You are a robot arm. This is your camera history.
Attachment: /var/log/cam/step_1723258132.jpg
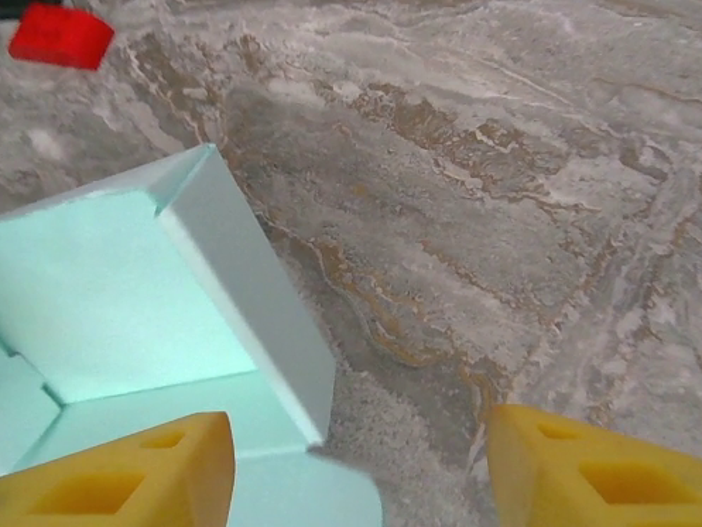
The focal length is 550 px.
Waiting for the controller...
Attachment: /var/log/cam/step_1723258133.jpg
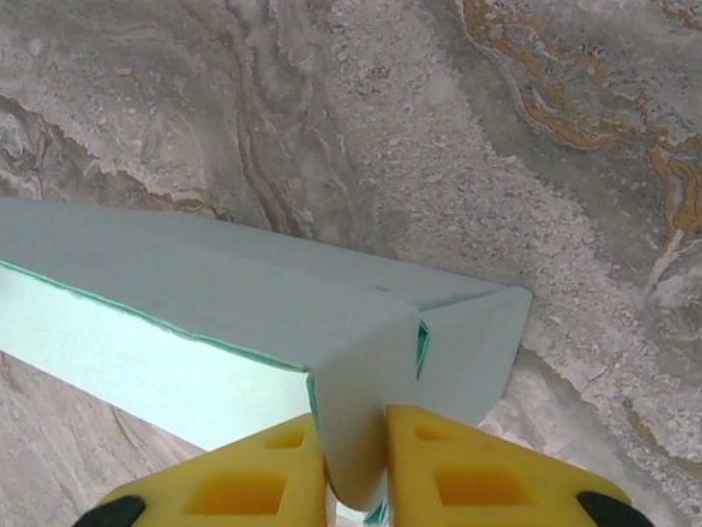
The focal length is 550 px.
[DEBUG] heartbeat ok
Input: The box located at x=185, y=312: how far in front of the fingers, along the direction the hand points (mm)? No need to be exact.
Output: In the pointing direction, the distance still to close between the jaws and the box located at x=185, y=312 is 8 mm.
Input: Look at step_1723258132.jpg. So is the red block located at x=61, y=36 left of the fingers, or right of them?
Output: The red block located at x=61, y=36 lies to the gripper's left.
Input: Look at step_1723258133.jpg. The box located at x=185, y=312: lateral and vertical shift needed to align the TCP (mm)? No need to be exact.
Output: In the wrist camera view, aligning the jaws with the box located at x=185, y=312 takes a move of 29 mm left and 19 mm up.
